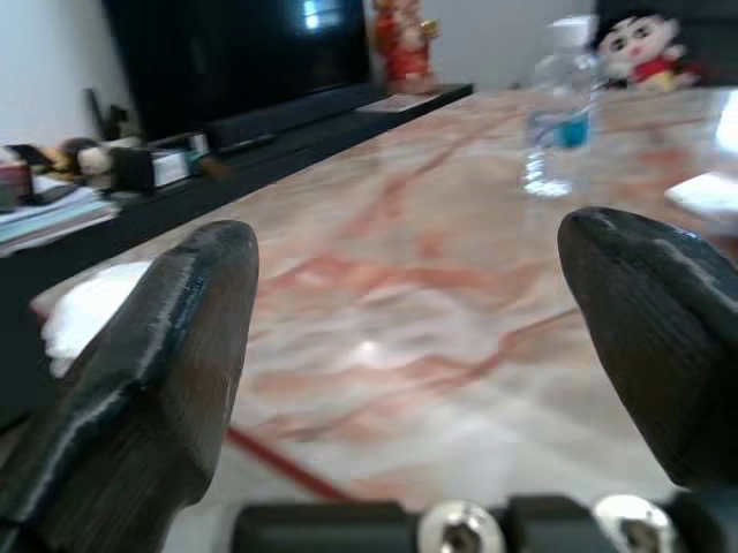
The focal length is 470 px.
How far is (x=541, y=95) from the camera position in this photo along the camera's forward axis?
0.369 meters

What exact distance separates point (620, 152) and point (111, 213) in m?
0.884

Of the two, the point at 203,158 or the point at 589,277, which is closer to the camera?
the point at 589,277

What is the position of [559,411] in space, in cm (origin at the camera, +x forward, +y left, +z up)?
(20.0, -8.3, -6.2)

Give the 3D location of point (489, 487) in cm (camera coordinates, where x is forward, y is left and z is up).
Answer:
(17.3, -4.6, -8.2)

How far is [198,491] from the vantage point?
70 mm

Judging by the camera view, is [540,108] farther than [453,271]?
Yes

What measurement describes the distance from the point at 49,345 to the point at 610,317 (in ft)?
0.889

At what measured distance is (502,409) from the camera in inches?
8.06

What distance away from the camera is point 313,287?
1.020ft

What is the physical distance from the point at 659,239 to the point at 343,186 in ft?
1.402

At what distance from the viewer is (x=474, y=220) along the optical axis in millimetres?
376

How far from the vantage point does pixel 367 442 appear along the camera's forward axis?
7.75 inches

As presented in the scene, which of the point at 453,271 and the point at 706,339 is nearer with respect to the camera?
the point at 706,339

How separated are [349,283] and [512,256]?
112 millimetres

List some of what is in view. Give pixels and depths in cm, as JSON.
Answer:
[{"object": "bottle", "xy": [562, 101], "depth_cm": 36.3}]

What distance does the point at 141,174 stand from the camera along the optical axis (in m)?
1.016

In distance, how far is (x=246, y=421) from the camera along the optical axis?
215 millimetres
